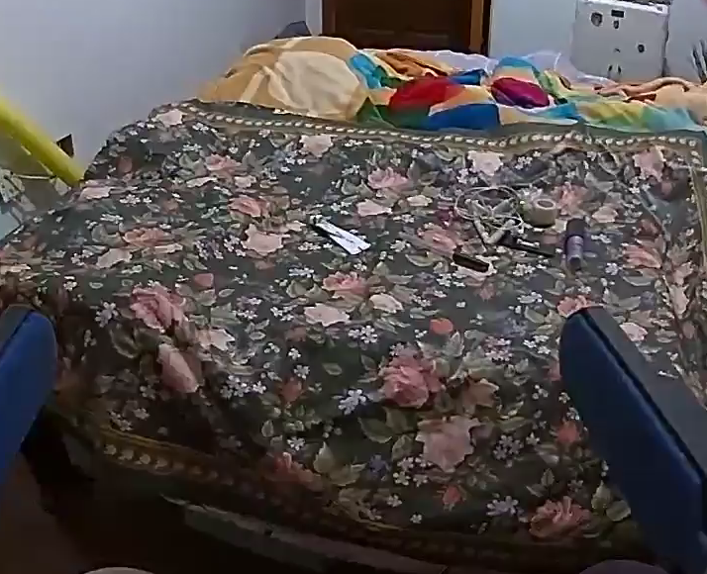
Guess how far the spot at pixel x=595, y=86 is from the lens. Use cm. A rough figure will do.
approx. 140 centimetres
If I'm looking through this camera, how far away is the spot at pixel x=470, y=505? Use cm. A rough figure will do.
approx. 54 centimetres
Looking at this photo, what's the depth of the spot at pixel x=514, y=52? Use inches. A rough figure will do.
approx. 91 inches
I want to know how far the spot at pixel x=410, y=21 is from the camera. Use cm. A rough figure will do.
approx. 294 centimetres
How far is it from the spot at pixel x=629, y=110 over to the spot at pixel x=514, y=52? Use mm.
approx. 1560 millimetres
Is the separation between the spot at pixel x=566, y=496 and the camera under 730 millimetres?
yes
